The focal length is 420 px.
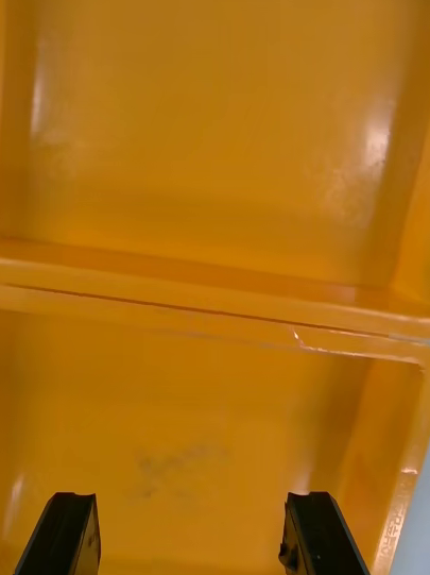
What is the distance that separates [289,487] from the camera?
0.36 metres

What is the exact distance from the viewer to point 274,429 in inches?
13.56

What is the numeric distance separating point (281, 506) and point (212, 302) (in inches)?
8.50

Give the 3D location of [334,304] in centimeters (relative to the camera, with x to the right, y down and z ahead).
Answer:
(7.4, 1.1, 26.5)

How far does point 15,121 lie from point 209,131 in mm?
135

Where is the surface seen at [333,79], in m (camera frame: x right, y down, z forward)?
(0.082, -0.145, 0.299)

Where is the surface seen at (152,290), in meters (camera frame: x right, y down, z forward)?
(-0.038, 0.002, 0.252)

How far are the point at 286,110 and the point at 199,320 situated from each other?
162mm

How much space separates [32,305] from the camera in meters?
0.25

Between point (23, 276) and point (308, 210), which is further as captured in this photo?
point (308, 210)

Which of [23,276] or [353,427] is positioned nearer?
[23,276]

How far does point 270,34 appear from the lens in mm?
290

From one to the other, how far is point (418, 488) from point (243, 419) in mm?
170

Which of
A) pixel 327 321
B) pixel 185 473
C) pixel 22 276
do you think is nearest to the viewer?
pixel 22 276

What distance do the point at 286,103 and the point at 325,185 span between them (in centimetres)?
6.4

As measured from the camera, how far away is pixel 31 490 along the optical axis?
1.107 feet

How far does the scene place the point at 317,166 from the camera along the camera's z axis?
309mm

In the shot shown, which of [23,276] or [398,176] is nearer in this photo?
[23,276]

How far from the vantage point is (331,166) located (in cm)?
31.0

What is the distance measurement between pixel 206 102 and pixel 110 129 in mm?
69

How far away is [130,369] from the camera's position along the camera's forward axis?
32.6 cm

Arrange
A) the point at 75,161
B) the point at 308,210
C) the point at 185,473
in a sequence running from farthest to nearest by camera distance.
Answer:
1. the point at 185,473
2. the point at 308,210
3. the point at 75,161

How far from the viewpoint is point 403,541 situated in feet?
1.23
